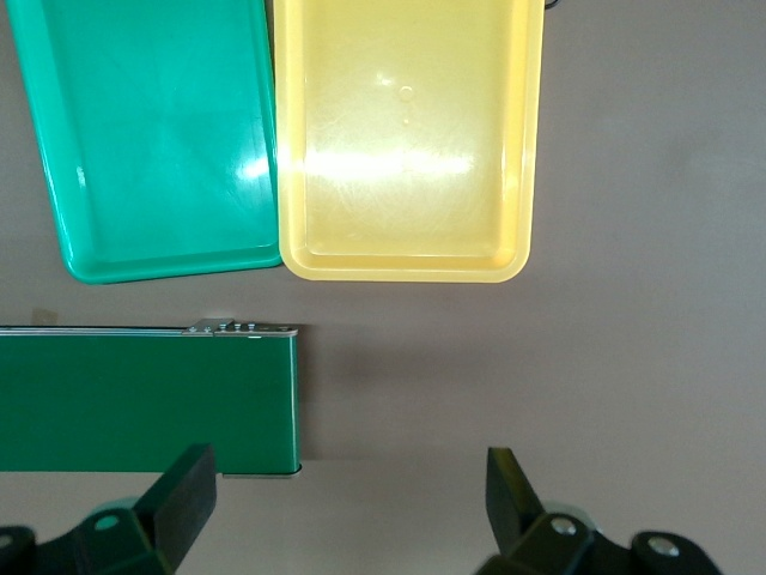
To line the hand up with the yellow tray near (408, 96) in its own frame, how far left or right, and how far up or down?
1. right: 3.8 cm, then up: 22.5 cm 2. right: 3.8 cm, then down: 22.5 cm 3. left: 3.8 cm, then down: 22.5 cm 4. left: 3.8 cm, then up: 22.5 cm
1. right: 3.8 cm, then up: 22.5 cm
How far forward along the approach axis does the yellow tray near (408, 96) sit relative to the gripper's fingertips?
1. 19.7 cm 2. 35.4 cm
2. 35.4 cm
